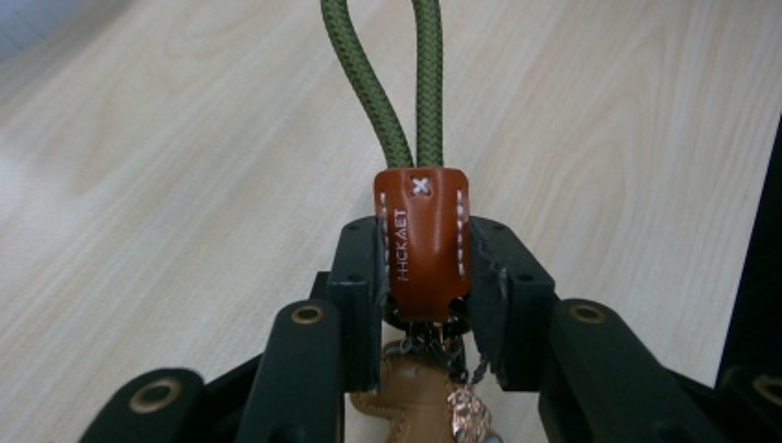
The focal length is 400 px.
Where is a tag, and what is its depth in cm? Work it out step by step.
Position in the image: (421, 202)
Endpoints: (422, 168), (422, 320)
Span in pixels = 320 - 168 = 152 px
Real span: about 3.6 cm
Depth = focal length * real span / span in pixels = 400 * 3.6 / 152 = 9.5 cm
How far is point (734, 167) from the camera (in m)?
0.167
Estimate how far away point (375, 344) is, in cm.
7.9
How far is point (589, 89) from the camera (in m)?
0.180
